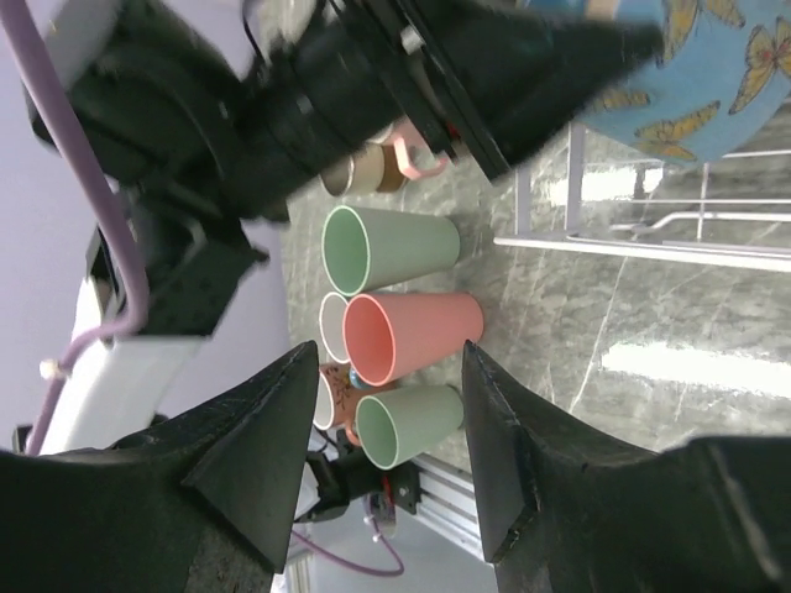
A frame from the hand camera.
how far ahead of the gripper tips is the green cup at pixel column 375, row 247 along its axis
Use centimetres. Answer: 23.2
how far ahead of the gripper tips is the blue cup at pixel column 701, row 99 along its axis
Use centimetres. Answer: 12.8
How far apart sideways are the gripper tips and the green cup at pixel column 375, row 247, and in what direction? Use centimetres. Positive means right. Answer: -2.3
Checking alignment with the blue cup at pixel column 701, row 99: does the arm go left or right? Answer: right
